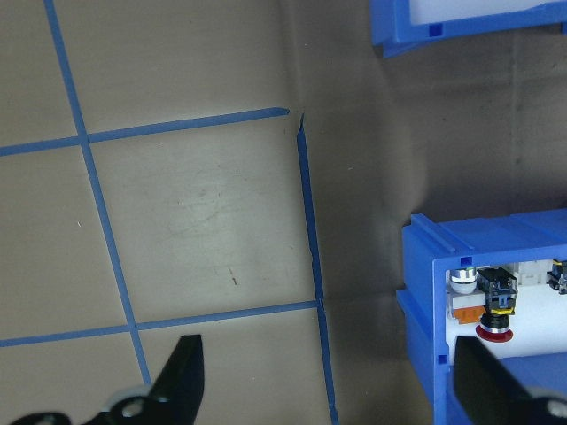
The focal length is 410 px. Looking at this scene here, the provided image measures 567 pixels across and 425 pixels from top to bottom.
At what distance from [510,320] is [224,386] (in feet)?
1.219

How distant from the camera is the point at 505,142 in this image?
46.1 centimetres

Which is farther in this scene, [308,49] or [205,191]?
[205,191]

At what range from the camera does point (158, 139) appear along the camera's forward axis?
461 millimetres

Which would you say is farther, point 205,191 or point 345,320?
point 345,320

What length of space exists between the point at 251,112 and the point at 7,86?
0.874 ft

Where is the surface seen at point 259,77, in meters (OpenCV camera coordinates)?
(-0.030, -0.147, 0.443)

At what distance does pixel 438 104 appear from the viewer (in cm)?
45.0

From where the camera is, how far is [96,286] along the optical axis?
508mm

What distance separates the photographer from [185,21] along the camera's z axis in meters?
0.428

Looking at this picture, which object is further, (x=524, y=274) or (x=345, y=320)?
(x=345, y=320)

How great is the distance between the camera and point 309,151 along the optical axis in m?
0.464

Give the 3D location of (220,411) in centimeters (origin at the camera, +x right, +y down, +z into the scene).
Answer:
(-9.2, 27.1, 56.0)

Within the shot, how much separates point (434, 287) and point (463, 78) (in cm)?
23.5

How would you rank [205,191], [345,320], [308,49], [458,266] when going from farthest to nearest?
[345,320] → [205,191] → [308,49] → [458,266]

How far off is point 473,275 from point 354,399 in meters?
0.241

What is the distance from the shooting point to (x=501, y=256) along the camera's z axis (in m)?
0.353

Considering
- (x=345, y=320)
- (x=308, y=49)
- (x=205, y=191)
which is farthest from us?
(x=345, y=320)

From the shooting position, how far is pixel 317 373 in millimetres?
543

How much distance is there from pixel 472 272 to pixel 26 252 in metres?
0.521

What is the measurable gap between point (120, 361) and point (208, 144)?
31.2 centimetres

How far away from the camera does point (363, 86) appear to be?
17.53 inches

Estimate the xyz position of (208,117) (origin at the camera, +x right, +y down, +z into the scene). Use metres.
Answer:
(-0.087, -0.106, 0.454)
